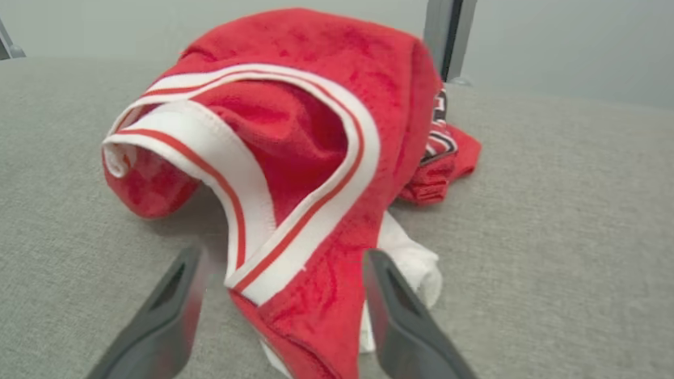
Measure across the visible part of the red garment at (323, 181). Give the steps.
Physical size ≈ 12.3 cm
Endpoints: (226, 272), (438, 77)
Size in pixels = sqrt((438 - 226)^2 + (272 - 77)^2) = 288 px
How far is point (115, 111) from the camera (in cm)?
34.9
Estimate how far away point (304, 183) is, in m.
0.165
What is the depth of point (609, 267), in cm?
18.7
